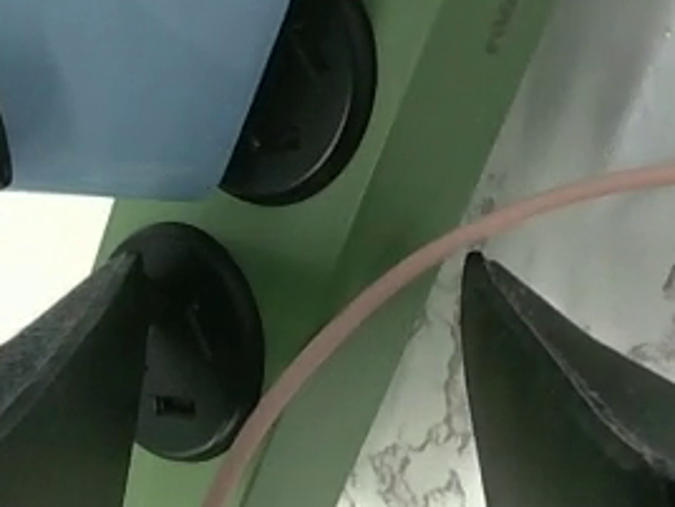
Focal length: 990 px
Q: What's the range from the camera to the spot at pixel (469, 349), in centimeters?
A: Measured from the camera, the spot at pixel (469, 349) is 14.5 cm away.
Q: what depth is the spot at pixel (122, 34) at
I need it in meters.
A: Seen from the camera, the spot at pixel (122, 34) lies at a depth of 0.113 m.
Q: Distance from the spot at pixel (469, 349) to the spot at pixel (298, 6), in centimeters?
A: The actual distance between the spot at pixel (298, 6) and the spot at pixel (469, 349) is close to 5.5 cm.
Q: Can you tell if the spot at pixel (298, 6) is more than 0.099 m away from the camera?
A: Yep.
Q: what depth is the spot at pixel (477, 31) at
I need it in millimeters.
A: Relative to the camera, the spot at pixel (477, 31) sits at a depth of 131 mm.
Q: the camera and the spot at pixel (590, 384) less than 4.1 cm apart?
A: Nope.
